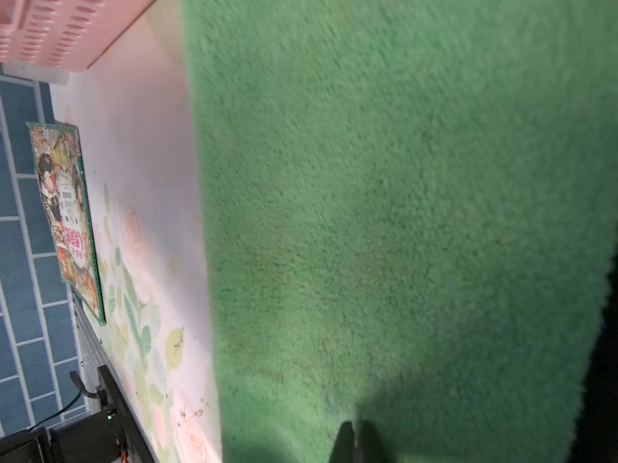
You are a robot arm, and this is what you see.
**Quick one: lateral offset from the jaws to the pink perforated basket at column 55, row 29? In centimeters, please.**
18.4 cm to the left

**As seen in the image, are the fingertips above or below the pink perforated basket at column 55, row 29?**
Below

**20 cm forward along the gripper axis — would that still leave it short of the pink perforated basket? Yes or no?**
No

